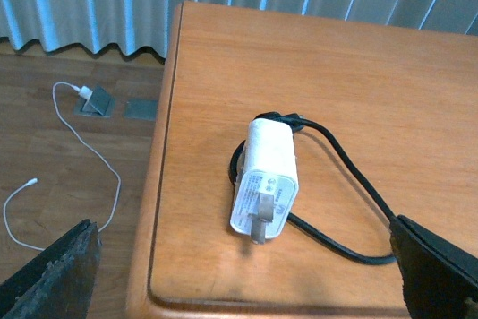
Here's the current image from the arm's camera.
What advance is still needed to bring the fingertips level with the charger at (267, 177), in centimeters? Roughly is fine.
6 cm along the approach axis.
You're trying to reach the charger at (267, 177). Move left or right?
Right for the charger at (267, 177).
